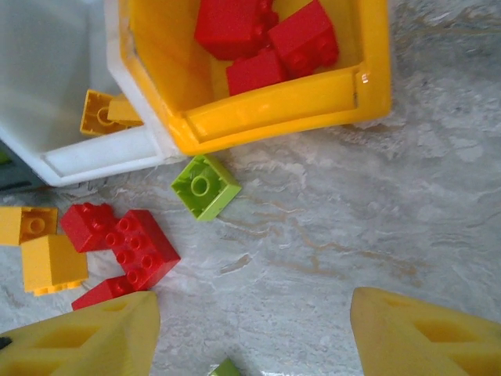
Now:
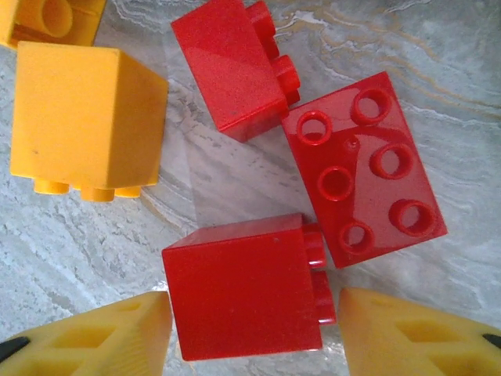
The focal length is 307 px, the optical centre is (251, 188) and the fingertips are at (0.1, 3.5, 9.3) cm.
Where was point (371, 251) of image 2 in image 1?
[143, 279]
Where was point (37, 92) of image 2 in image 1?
[28, 258]
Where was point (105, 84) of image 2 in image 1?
[46, 248]
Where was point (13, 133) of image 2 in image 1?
[23, 276]
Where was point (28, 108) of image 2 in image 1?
[27, 265]
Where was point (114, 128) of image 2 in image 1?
[50, 262]
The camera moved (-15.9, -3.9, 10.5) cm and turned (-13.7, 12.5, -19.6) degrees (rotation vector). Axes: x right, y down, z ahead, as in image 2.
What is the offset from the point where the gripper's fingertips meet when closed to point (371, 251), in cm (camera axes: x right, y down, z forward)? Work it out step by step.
Match in image 1: (143, 279)
Lens distortion: small
With the camera's turn undone = (143, 279) rotated by (13.7, -12.5, 19.6) degrees = (51, 154)
Parallax in x = 51 - 371 = -320 px
Pixels from centre = 51 - 251 = -200 px
Depth = (focal length * move right - pixels from centre * move ahead) / parallax = (307 * (-15.9) - (-200) * 10.5) / (-320) = (-4881.3 - (-2100)) / (-320) = -2781.3 / (-320) = 8.7 cm
Right of the camera = (x - centre x) * depth / focal length = (371 - 251) * 8.7 / 307 = 3.4 cm
Down from the camera = (y - centre y) * depth / focal length = (251 - 188) * 8.7 / 307 = 1.8 cm
From the fingertips = (right, down, depth) - fingertips = (3.4, 1.8, 8.7) - (0.1, 3.5, 9.3) = (3.3, -1.7, -0.6) cm
Between the fingers? maybe
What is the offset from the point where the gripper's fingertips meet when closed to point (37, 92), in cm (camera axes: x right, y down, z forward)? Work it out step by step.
Match in image 1: (28, 258)
Lens distortion: small
With the camera's turn undone = (28, 258) rotated by (13.7, -12.5, 19.6) degrees = (-97, 82)
Parallax in x = -97 - 37 = -134 px
Pixels from centre = -97 - 251 = -348 px
Depth = (focal length * move right - pixels from centre * move ahead) / parallax = (307 * (-15.9) - (-348) * 10.5) / (-134) = (-4881.3 - (-3654)) / (-134) = -1227.3 / (-134) = 9.2 cm
Right of the camera = (x - centre x) * depth / focal length = (37 - 251) * 9.2 / 307 = -6.4 cm
Down from the camera = (y - centre y) * depth / focal length = (92 - 188) * 9.2 / 307 = -2.9 cm
From the fingertips = (right, down, depth) - fingertips = (-6.4, -2.9, 9.2) - (0.1, 3.5, 9.3) = (-6.5, -6.4, -0.1) cm
Between the fingers? no
